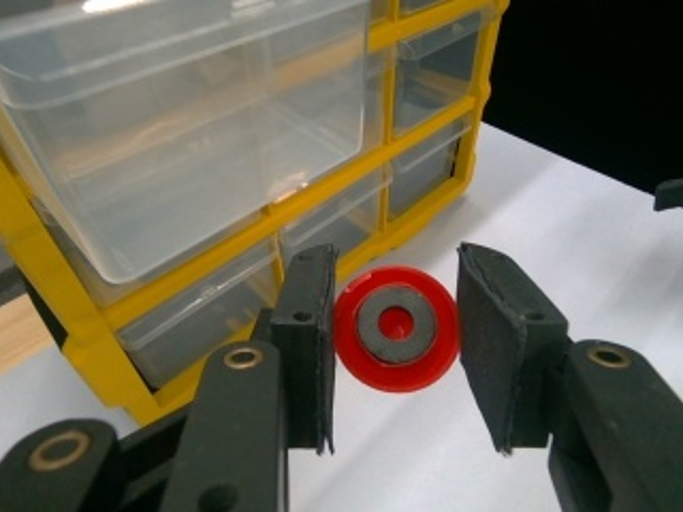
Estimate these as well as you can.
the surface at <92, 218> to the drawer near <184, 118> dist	38 mm
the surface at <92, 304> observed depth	239 mm
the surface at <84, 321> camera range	239 mm
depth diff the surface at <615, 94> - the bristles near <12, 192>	can't see any bristles
